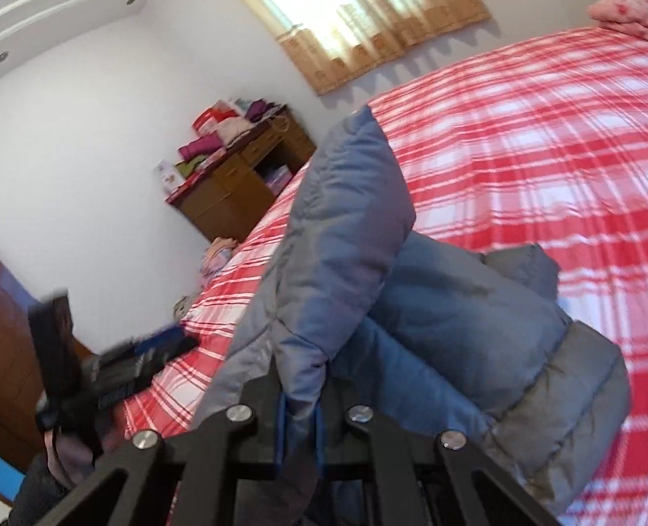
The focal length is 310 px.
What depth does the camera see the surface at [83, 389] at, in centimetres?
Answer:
17.2 centimetres
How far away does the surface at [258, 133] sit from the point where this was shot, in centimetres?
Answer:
196.0 centimetres
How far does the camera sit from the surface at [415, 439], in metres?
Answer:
0.066 metres
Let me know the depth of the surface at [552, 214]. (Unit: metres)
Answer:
0.251 metres
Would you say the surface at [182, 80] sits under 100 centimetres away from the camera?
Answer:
no
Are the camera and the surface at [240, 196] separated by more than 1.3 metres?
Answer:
yes
